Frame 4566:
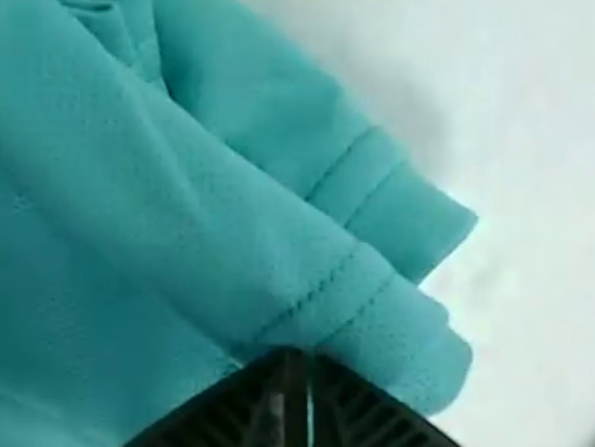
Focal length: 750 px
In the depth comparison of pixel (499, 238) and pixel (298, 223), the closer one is pixel (298, 223).
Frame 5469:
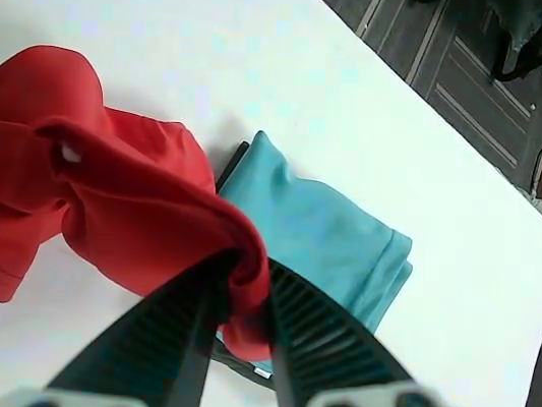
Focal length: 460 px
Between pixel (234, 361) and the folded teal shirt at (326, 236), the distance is 11.6 cm.
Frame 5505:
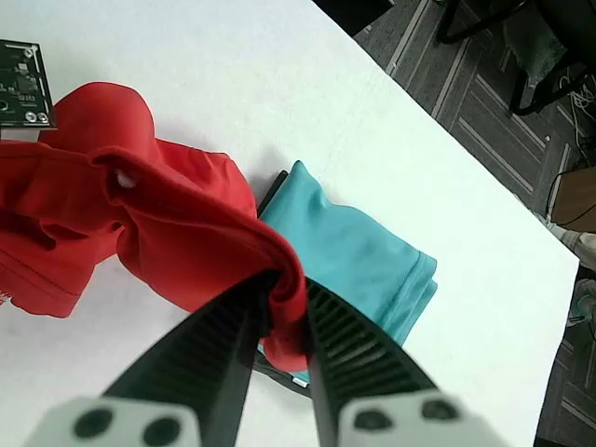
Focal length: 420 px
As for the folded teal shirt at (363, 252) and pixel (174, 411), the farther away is the folded teal shirt at (363, 252).
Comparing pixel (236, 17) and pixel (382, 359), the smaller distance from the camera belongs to pixel (382, 359).
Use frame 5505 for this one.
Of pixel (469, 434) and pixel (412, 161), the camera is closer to pixel (469, 434).
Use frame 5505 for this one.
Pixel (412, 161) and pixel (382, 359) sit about 37.6 cm from each other.
